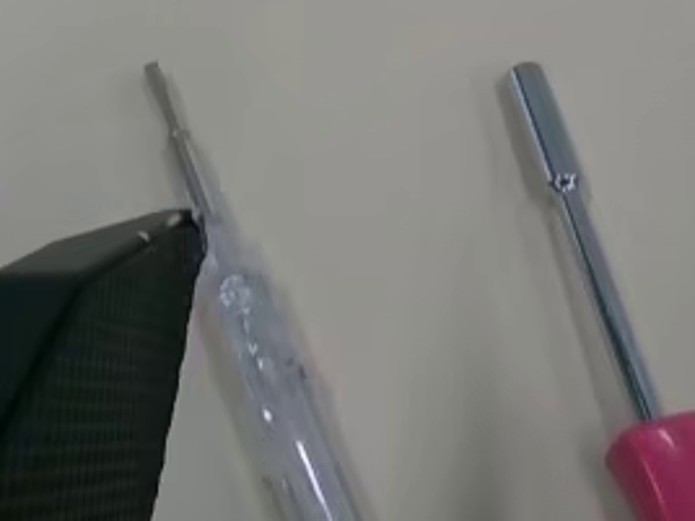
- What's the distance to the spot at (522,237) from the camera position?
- 21.7cm.
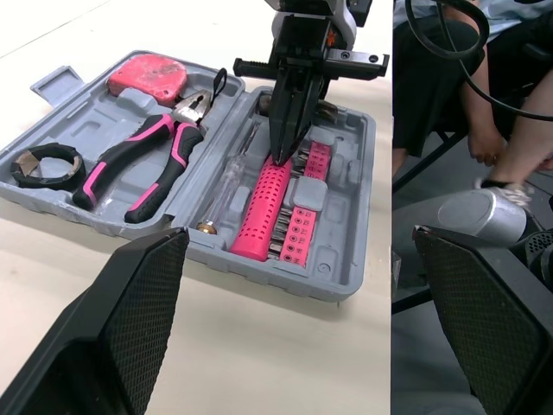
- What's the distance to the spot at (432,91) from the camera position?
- 84.0cm.
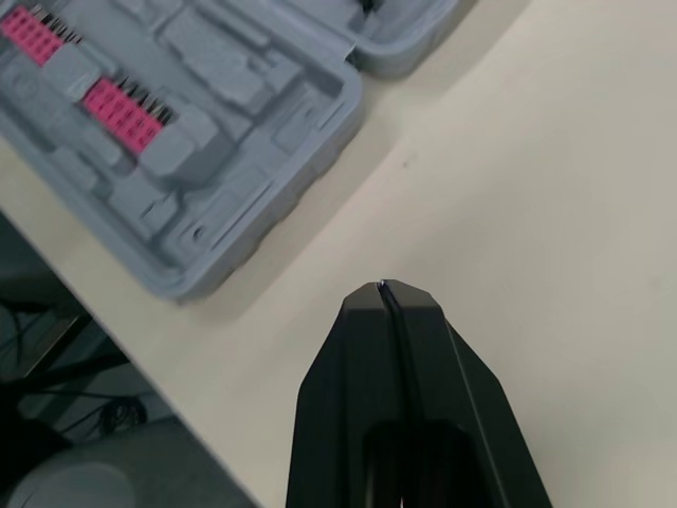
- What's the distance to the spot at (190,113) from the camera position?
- 17.8cm.
